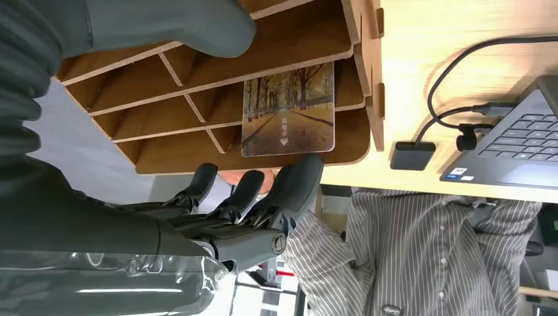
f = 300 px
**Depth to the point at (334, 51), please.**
The camera sees the point at (334, 51) at a depth of 12.8 cm.

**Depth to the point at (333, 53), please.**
The camera sees the point at (333, 53) at a depth of 12.8 cm.

